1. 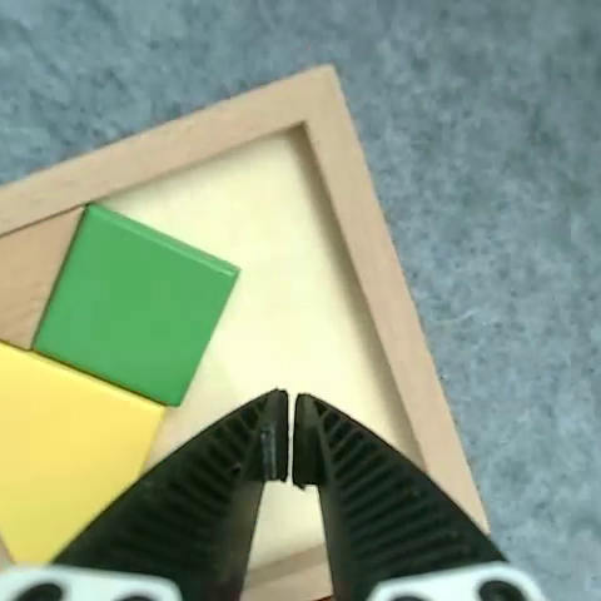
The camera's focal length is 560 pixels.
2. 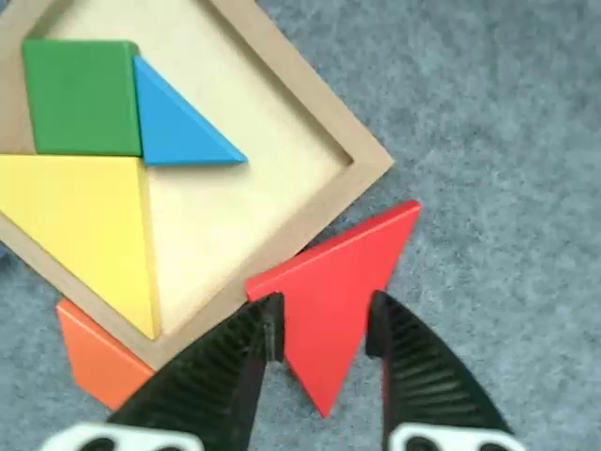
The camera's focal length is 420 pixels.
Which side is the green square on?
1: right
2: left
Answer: 2: left
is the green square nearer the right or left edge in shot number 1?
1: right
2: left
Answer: 2: left
